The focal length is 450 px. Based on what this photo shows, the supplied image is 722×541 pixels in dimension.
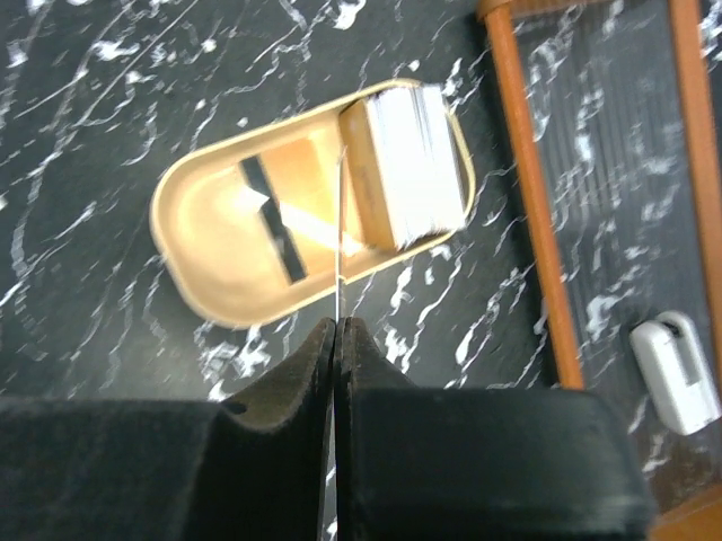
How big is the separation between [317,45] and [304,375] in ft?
0.860

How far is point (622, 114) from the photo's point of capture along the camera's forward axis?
0.362 m

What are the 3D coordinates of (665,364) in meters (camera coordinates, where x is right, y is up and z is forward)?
(0.249, -0.074, 0.361)

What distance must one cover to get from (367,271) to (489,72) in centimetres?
17.8

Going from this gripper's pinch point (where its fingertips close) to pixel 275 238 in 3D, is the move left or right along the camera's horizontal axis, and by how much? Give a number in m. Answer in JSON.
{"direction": "left", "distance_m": 0.048}

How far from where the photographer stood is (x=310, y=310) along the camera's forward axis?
30.6 cm

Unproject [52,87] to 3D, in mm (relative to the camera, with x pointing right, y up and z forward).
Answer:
(-176, 106, 249)

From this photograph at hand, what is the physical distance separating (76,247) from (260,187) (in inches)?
4.49

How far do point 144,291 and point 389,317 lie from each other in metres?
0.164

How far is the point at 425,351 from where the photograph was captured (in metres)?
0.335

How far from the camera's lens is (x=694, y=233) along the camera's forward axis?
386 mm

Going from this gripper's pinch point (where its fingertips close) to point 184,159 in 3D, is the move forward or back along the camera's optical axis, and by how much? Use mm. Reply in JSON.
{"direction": "forward", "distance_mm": 87}

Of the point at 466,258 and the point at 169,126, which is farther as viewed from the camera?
the point at 466,258

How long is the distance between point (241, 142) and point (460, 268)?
0.591 ft

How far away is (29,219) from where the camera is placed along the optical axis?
0.252 m

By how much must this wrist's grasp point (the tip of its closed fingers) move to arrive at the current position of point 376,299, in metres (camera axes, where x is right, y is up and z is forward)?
(0.018, -0.001, 0.170)

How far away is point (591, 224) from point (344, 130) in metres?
0.224

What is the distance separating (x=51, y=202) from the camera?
255 millimetres

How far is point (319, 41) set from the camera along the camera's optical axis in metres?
0.289

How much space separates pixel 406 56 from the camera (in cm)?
30.7

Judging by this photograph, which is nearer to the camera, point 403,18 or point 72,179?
point 72,179

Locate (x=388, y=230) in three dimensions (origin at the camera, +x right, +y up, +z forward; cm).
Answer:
(1.6, 2.6, 26.4)

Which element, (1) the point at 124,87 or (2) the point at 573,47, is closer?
(1) the point at 124,87

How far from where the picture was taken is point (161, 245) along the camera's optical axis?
0.826ft

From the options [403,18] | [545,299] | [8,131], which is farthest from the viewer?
[545,299]

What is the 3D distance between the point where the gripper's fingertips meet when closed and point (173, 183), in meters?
0.158

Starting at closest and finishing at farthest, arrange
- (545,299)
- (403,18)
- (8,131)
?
1. (8,131)
2. (403,18)
3. (545,299)
